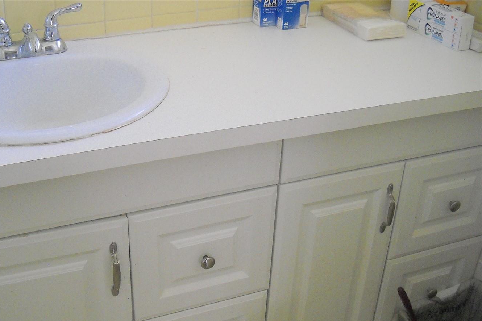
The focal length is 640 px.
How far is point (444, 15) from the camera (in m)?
1.425
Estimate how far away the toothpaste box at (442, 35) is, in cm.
146.3
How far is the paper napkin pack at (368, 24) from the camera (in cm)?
154.6
